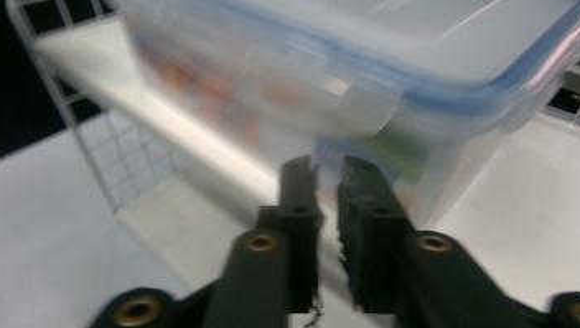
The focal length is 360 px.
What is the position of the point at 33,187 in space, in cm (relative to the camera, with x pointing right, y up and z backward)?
(-31.0, -2.8, -42.9)

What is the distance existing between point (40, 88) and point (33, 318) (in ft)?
1.180

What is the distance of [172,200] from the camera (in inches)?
15.59

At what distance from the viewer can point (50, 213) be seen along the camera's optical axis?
39.9cm

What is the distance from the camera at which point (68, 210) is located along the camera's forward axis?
0.401 metres

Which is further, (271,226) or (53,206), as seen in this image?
(53,206)

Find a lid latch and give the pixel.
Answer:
[355, 107]

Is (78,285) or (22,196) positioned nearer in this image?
(78,285)

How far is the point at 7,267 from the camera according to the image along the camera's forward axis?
347mm

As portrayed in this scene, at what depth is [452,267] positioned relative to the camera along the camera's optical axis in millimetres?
64

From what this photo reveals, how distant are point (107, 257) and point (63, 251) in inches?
1.93

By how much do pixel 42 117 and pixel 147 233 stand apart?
0.322 meters

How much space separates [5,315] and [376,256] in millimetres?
376

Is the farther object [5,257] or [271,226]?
[5,257]

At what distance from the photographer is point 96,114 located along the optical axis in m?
0.560

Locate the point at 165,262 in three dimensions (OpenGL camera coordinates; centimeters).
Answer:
(-11.8, -9.4, -33.7)

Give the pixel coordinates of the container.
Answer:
(404,48)

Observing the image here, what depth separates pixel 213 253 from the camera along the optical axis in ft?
1.130

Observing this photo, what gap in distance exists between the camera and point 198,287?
1.044ft
